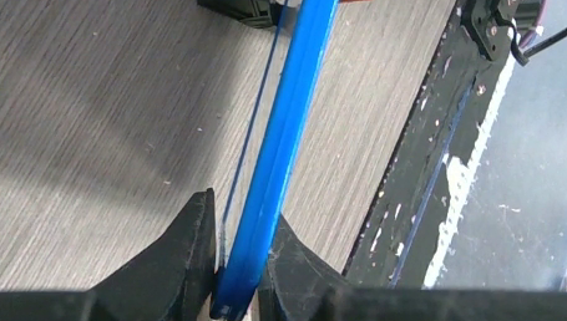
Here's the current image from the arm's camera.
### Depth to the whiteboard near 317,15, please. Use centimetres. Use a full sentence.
From the lens, the whiteboard near 317,15 is about 8.8 cm away.

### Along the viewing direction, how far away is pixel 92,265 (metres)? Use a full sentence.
Pixel 92,265 has a depth from the camera of 0.258 m.

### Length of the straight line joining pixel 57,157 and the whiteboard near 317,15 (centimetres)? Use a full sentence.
The vector from pixel 57,157 to the whiteboard near 317,15 has a length of 18.7 cm.

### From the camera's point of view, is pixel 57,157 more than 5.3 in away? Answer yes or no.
Yes

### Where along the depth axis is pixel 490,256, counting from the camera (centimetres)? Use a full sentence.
Pixel 490,256 lies at roughly 58.4 cm from the camera.

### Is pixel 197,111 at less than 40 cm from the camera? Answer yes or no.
Yes

